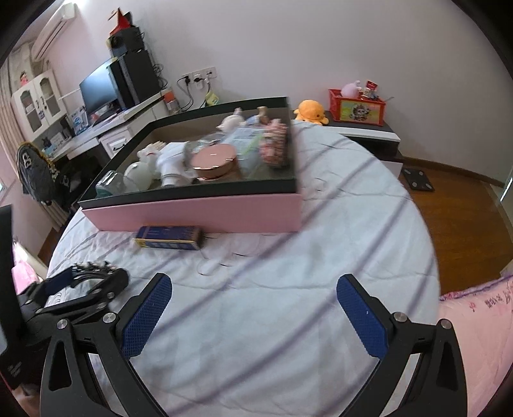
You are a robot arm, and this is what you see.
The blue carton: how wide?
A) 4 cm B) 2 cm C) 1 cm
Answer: B
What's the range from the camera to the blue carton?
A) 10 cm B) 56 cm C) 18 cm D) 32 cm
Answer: C
